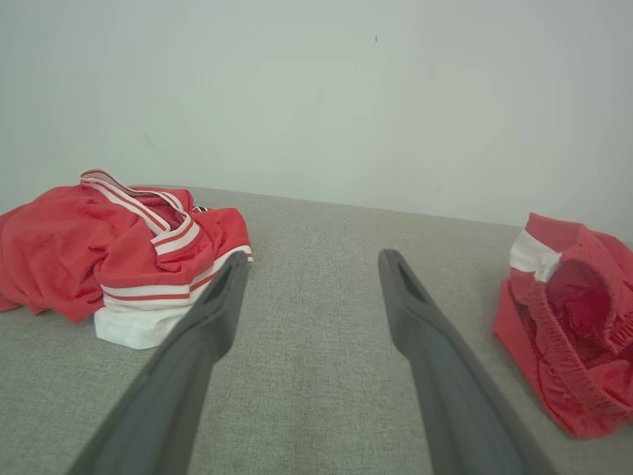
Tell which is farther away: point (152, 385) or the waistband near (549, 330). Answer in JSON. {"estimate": "waistband near (549, 330)"}
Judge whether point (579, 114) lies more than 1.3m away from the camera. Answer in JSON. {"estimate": false}
